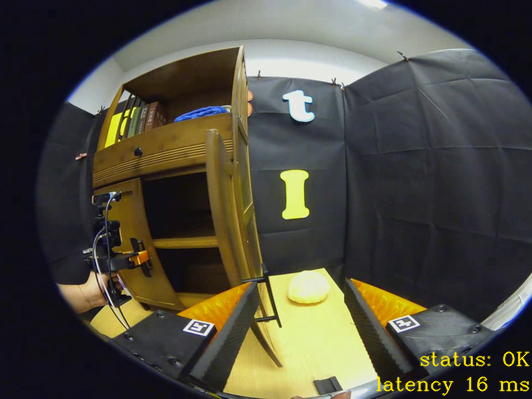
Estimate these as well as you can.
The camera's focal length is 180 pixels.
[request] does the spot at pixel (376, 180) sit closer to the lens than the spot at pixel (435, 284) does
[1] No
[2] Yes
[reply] [1]
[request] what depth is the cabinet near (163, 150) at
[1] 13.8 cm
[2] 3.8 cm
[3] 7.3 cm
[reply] [1]
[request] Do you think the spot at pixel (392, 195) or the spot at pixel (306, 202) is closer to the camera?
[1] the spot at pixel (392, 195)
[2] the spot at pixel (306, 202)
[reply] [1]
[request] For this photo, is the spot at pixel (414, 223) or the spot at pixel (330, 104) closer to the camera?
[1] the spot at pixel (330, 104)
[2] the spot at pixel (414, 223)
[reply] [2]
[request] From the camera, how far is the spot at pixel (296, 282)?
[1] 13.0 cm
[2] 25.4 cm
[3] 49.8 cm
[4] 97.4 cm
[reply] [2]
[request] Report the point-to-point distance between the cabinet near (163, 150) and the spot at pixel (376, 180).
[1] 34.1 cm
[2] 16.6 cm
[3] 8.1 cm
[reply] [1]
